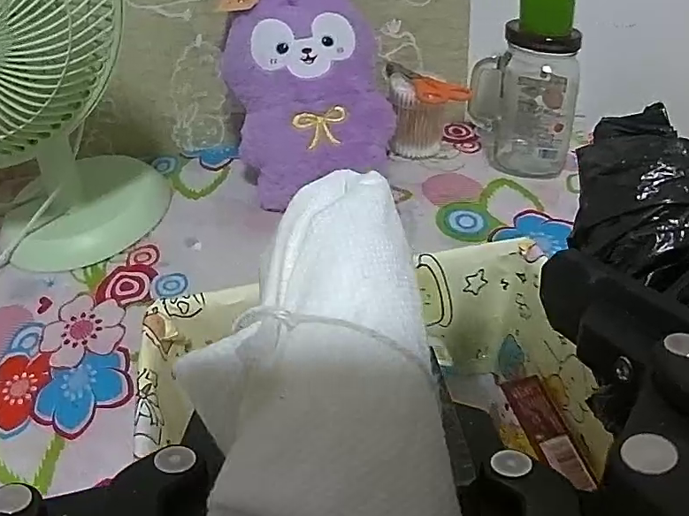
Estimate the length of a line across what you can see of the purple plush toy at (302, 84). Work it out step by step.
Actual size ≈ 12.4 cm
Opposite edges: (240, 100), (376, 66)
Size in the image = √((376 - 240)² + (100 - 66)²) = 140 px
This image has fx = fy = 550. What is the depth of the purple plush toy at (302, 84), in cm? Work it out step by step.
Depth = focal length · actual size / size in the image = 550 · 12.4 / 140 = 48.7 cm
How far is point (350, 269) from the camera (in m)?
0.087
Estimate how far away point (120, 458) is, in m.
0.274
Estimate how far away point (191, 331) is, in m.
0.246
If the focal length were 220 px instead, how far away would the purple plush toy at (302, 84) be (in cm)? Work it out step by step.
Depth = focal length · actual size / size in the image = 220 · 12.4 / 140 = 19.5 cm
